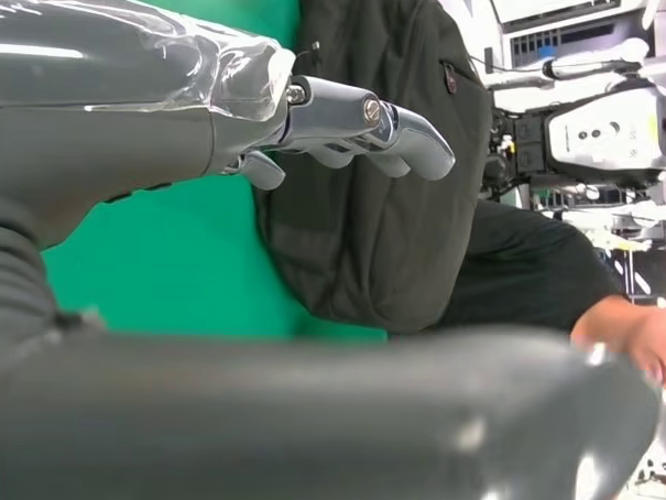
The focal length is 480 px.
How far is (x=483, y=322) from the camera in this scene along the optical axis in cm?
90.8

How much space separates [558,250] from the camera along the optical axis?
0.89 meters

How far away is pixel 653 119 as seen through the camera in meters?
1.46

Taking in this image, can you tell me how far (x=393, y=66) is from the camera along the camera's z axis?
45.8 cm

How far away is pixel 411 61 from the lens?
0.46 metres

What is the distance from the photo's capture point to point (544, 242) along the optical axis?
0.90m

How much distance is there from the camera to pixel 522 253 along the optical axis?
903 millimetres
